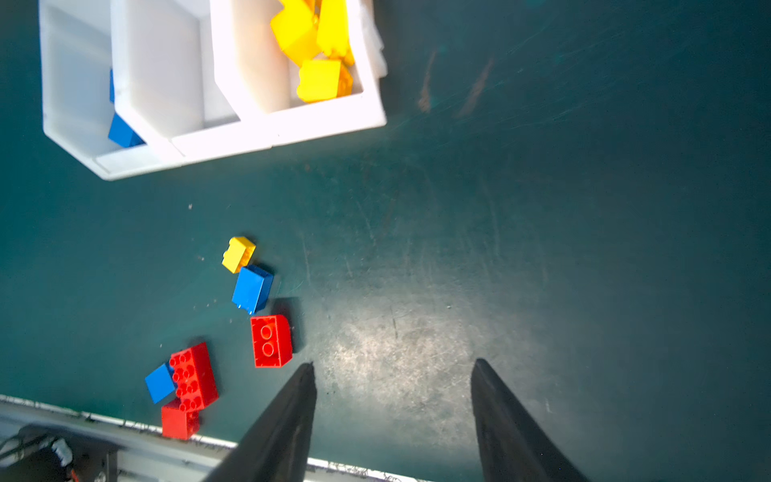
What does the blue brick at (x=255, y=280) measure across? Roughly is fine.
4 centimetres
Determine the distance from the blue brick at (x=255, y=280) to the yellow brick at (x=237, y=256). Roughly is fine.
3 centimetres
